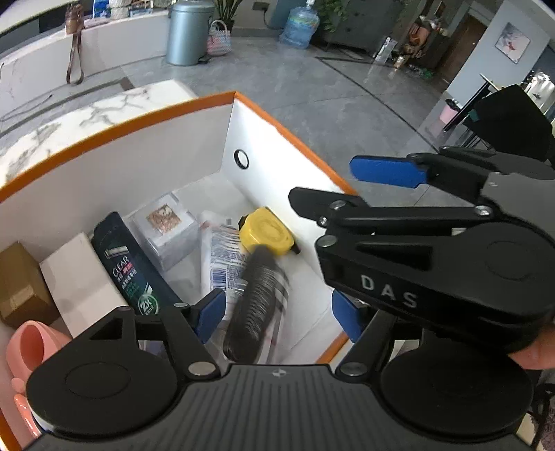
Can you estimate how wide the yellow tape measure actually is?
1.9 in.
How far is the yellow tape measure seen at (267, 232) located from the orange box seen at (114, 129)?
6.4 in.
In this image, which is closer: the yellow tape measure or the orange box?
The orange box.
